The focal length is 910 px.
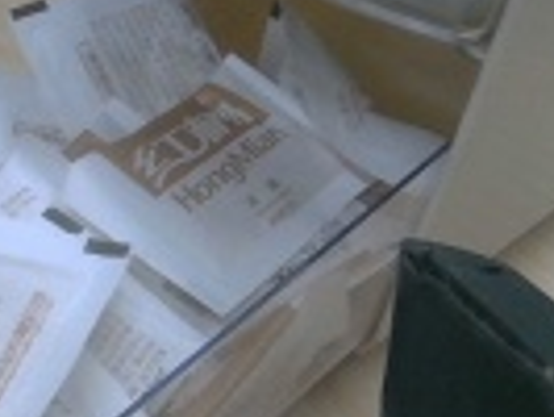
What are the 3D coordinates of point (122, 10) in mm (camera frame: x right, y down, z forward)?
(-41, -52, 237)

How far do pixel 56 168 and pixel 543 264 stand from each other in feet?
0.524

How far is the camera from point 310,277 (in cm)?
18.3

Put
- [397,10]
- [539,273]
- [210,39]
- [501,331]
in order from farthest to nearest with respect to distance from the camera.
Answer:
[539,273]
[210,39]
[397,10]
[501,331]

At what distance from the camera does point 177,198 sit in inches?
7.86

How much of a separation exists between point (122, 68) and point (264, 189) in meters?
0.051

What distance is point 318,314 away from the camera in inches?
7.59

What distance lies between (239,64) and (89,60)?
0.038m

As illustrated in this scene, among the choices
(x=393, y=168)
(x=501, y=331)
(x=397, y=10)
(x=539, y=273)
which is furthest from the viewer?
(x=539, y=273)

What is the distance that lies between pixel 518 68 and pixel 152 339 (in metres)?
0.088

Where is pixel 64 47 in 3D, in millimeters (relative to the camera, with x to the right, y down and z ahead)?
(-55, -41, 228)

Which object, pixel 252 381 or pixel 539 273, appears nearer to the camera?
pixel 252 381

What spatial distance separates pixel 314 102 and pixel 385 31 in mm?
24

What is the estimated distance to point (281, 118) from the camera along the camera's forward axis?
22.7cm

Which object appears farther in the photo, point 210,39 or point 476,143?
point 210,39

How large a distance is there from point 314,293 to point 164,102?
0.228 ft

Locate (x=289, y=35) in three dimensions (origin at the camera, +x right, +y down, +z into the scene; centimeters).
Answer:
(0.2, -4.2, 22.9)

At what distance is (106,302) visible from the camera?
186 millimetres

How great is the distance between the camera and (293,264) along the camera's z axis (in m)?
0.200

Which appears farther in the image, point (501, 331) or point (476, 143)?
point (476, 143)

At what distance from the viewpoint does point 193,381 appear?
176 millimetres

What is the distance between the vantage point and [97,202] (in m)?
0.196

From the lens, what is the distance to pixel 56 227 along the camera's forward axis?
191 mm
